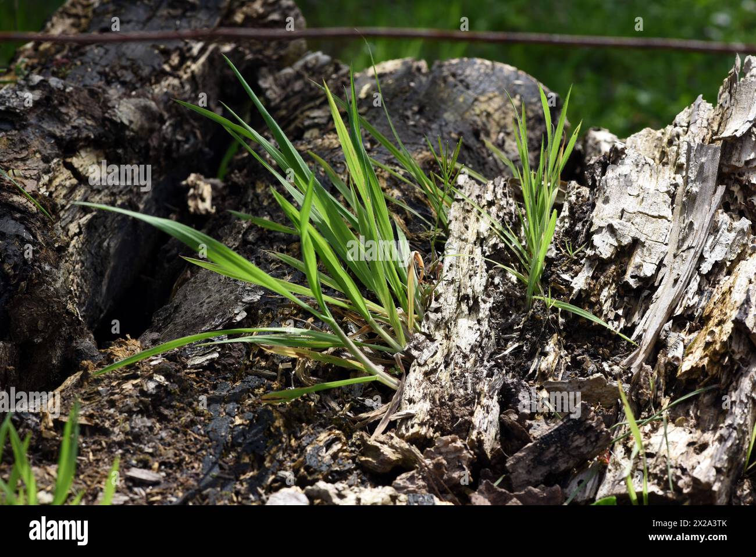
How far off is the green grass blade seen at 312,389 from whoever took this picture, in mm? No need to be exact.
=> 602 mm.
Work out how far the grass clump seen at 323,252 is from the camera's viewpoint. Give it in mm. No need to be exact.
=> 609 mm.
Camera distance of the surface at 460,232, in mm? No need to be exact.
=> 732 mm.
